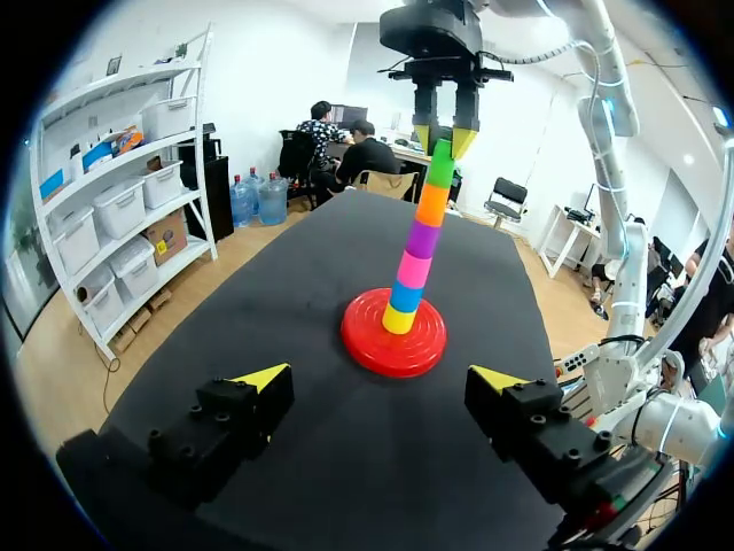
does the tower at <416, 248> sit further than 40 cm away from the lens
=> No.
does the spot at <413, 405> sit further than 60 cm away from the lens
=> No.
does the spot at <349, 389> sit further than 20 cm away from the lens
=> Yes.
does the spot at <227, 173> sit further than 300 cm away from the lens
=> No.
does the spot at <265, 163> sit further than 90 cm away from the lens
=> Yes.
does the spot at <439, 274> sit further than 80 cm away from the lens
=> No.
